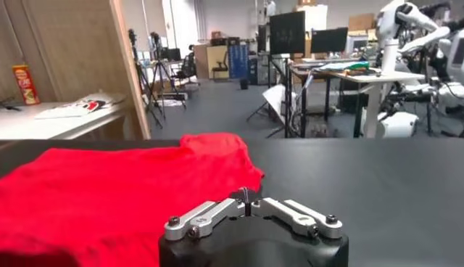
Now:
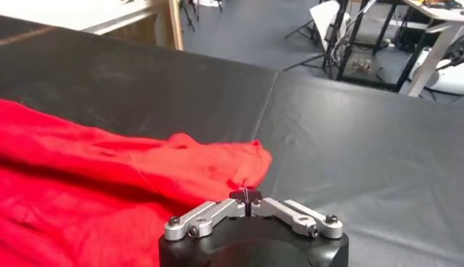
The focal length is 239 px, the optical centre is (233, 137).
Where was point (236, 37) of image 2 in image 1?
[202, 127]
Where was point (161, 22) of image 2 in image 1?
[128, 123]
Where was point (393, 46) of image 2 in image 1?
[339, 111]
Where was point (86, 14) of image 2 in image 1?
[55, 124]
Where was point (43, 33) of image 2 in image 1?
[10, 146]
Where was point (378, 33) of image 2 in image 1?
[323, 103]
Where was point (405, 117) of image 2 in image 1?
[366, 154]
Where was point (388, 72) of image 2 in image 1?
[343, 132]
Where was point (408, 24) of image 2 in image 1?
[344, 92]
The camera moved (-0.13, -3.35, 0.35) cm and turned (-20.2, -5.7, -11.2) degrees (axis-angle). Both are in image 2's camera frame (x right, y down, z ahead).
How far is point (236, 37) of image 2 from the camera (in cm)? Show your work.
In image 1: (202, 127)
Lens distortion: small
With the camera's turn undone = (202, 127) rotated by (20.2, 5.7, 11.2) degrees = (236, 34)
Parallax in y = 34 - 37 = -3 px, too small to triangulate
Estimated depth ≈ 304.4 cm
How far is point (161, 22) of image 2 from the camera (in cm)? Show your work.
In image 1: (128, 123)
Lens distortion: small
With the camera's turn undone = (128, 123) rotated by (20.2, 5.7, 11.2) degrees = (160, 16)
Parallax in y = 16 - 22 = -6 px, too small to triangulate
Estimated depth ≈ 117.4 cm
